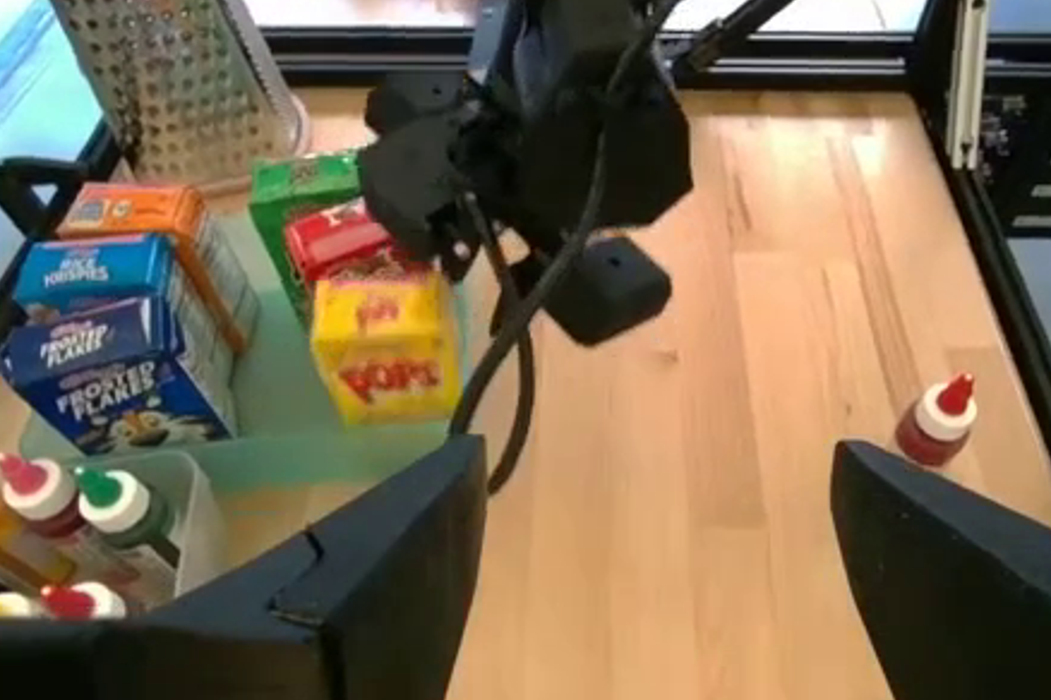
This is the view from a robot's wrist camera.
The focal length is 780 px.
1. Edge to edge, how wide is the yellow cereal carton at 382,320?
The width across the yellow cereal carton at 382,320 works out to 7.6 cm.
